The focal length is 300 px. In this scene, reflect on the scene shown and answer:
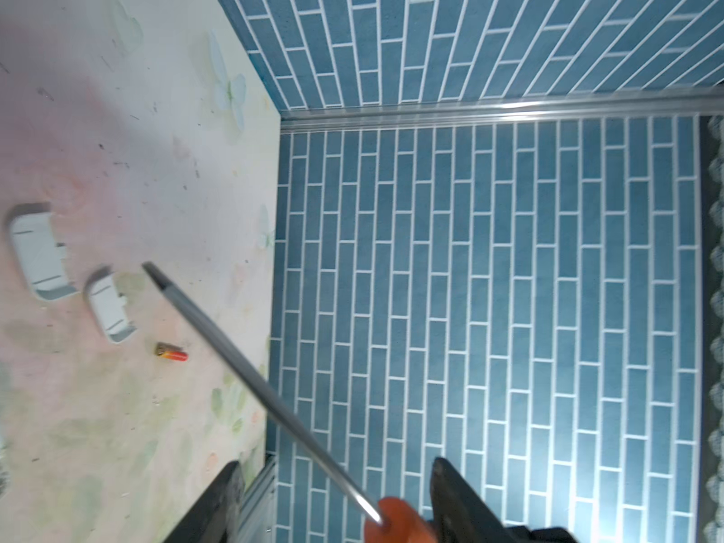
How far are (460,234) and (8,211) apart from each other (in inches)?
26.16

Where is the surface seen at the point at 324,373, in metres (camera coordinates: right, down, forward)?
(-0.090, 0.222, 0.678)

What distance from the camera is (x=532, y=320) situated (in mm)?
650

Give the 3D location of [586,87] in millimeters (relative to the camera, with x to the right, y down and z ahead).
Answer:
(415, -318, 643)

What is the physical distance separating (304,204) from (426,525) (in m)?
0.678

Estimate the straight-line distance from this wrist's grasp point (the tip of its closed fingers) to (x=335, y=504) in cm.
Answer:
70.8

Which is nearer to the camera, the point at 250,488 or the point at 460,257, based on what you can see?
the point at 250,488

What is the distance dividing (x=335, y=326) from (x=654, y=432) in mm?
647

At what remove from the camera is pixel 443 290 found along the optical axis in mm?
673

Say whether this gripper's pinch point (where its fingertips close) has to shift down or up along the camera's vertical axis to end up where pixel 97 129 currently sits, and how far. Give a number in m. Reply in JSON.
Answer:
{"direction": "up", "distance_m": 0.167}

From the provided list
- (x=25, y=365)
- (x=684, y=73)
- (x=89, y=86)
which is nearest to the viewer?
(x=25, y=365)

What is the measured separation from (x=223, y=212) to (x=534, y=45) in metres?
0.552

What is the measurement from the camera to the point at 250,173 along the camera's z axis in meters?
0.523

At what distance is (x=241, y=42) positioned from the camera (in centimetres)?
52.4

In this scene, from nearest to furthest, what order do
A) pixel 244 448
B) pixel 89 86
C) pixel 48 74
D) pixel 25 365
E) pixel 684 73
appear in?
pixel 25 365 < pixel 48 74 < pixel 89 86 < pixel 244 448 < pixel 684 73

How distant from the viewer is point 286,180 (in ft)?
2.403

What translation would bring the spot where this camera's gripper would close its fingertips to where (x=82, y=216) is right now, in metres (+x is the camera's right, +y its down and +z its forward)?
(-0.211, -0.099, 0.135)

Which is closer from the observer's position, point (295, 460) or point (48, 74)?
point (48, 74)

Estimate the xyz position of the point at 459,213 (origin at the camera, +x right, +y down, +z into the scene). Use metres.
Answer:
(0.203, -0.110, 0.686)

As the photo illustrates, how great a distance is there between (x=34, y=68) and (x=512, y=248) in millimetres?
714

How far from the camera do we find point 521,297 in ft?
2.154

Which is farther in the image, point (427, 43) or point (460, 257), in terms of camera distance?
point (460, 257)

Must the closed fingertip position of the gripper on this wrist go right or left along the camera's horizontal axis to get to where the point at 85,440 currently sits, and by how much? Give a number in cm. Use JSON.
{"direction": "left", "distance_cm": 21.7}

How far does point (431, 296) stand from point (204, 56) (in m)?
0.544

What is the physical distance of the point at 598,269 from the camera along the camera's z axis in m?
0.650

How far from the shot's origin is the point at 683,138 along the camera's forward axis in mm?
663

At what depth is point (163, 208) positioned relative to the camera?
0.314 meters
